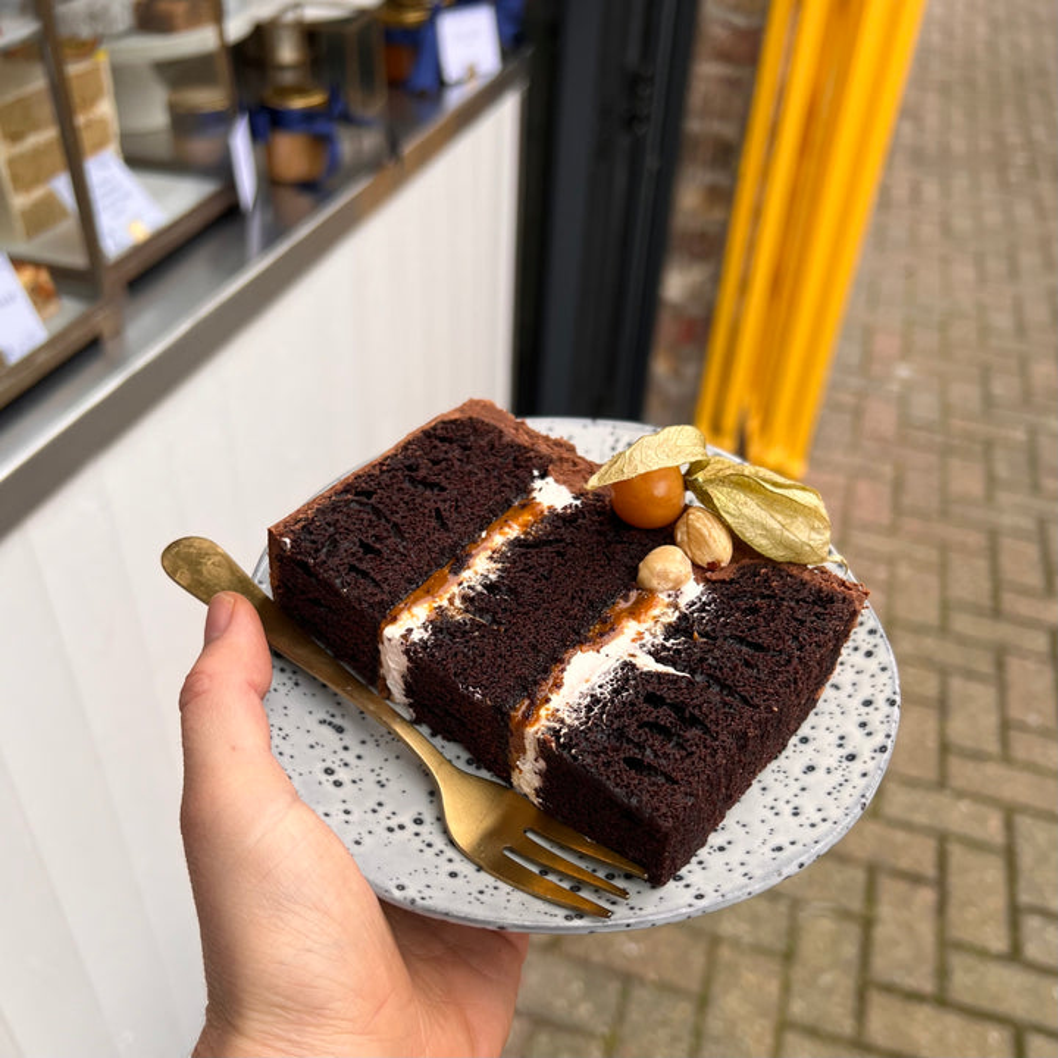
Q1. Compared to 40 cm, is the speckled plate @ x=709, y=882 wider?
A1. No

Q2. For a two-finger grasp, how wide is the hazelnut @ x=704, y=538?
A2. 1.3 cm

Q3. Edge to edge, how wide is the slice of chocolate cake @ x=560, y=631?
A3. 7.8 cm

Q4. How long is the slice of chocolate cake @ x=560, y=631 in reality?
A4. 14.0 cm

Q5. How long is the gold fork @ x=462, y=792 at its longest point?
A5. 14.3 cm

